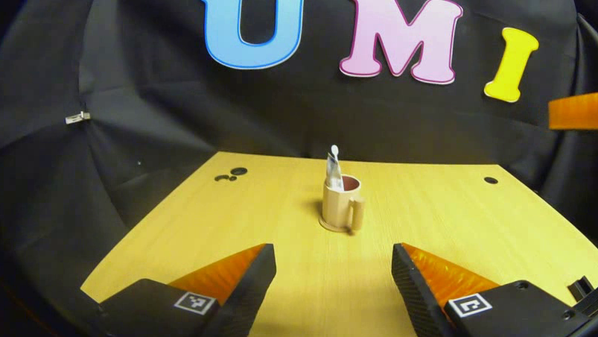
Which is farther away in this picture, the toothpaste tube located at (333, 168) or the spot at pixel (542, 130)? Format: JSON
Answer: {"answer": "spot at pixel (542, 130)"}
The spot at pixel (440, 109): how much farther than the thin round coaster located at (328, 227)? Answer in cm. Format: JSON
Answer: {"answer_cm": 13.5}
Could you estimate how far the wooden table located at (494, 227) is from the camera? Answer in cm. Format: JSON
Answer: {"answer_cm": 38.5}
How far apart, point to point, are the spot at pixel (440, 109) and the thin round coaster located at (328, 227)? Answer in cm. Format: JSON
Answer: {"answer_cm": 52.5}
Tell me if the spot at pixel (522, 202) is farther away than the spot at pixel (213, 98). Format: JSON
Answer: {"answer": false}
